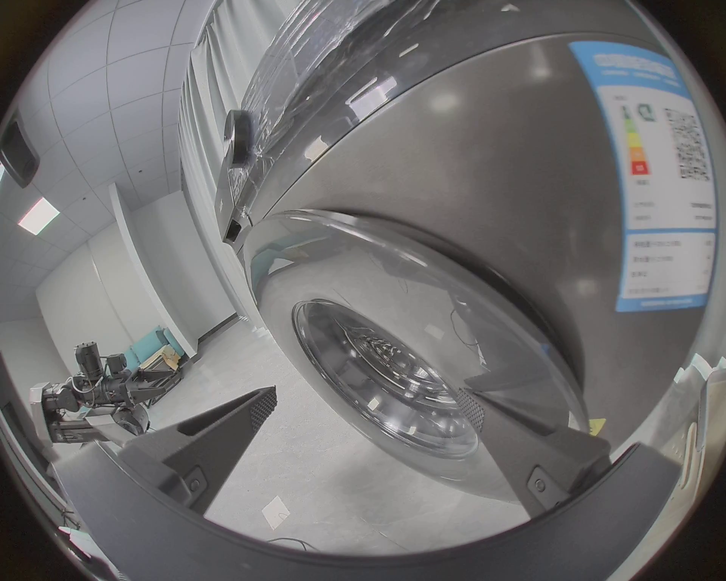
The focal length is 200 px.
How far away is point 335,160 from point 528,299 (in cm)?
12.3

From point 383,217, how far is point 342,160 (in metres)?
0.040

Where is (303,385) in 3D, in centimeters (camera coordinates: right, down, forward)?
(-34.2, 54.8, 103.5)

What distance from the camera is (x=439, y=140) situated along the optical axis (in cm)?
6.4

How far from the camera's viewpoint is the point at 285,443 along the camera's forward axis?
27.43 inches

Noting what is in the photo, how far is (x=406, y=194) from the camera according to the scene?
8.7 cm

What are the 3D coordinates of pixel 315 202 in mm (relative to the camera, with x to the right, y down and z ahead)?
(-33, -62, 127)

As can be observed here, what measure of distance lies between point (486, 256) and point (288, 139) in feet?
0.451

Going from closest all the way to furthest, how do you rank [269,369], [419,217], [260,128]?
[419,217] < [260,128] < [269,369]

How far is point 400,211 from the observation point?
0.094m

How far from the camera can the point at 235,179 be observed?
0.593 feet

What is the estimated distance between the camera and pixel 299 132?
9.8 centimetres

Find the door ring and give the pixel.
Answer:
(303, 250)

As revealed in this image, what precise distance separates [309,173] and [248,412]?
0.138 metres

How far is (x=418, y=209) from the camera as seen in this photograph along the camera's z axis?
87mm

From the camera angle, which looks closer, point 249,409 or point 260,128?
point 249,409

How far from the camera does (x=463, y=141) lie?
0.193ft

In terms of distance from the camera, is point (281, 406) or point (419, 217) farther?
point (281, 406)
